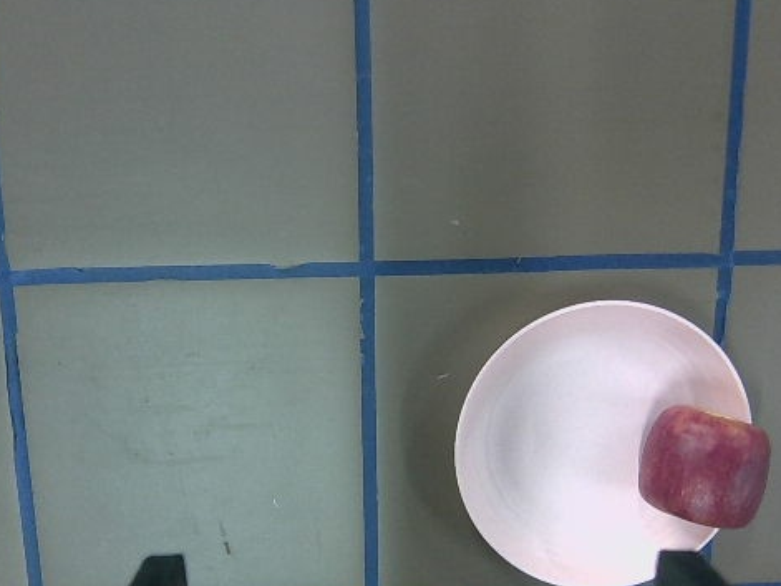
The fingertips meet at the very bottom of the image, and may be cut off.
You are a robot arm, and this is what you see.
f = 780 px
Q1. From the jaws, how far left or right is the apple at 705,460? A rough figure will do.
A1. 19 cm right

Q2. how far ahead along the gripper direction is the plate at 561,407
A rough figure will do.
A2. 37 cm

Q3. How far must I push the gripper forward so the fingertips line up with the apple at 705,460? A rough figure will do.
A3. 31 cm

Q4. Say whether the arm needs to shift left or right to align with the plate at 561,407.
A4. Right

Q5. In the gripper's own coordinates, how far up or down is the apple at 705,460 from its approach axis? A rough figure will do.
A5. 7 cm down

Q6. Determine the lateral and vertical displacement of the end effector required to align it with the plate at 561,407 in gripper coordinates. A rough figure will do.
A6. 12 cm right / 5 cm down

